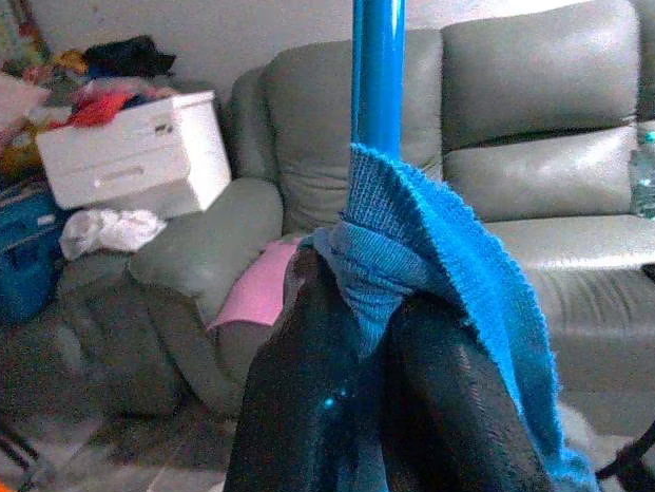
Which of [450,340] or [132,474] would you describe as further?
[132,474]

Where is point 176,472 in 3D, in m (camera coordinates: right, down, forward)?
(-0.379, 0.568, 1.055)

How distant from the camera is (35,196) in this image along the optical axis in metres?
1.01

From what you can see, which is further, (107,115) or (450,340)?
(107,115)

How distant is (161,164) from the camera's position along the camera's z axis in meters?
1.02

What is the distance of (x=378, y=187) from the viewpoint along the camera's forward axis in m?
0.07

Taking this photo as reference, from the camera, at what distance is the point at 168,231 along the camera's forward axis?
3.302ft

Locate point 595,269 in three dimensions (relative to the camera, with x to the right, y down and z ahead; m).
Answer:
(0.607, 0.054, 0.952)

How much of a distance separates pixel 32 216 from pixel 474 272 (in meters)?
1.17

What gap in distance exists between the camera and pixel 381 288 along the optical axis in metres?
0.07

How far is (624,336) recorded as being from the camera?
2.761 ft

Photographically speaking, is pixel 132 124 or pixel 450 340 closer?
pixel 450 340

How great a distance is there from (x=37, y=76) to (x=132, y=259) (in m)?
0.71

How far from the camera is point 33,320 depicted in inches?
39.54

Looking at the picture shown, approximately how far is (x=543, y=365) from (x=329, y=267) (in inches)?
1.83

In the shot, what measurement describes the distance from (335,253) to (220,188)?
1233 mm

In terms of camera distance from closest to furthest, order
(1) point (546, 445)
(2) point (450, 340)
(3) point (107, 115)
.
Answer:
(2) point (450, 340), (1) point (546, 445), (3) point (107, 115)

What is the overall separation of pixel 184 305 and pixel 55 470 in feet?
2.05

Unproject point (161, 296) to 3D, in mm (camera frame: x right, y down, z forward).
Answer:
(-375, 113, 953)

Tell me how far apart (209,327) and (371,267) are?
3.001 ft

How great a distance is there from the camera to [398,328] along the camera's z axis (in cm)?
6.6

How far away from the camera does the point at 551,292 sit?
2.959 feet

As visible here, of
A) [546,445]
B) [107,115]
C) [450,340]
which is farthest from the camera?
[107,115]
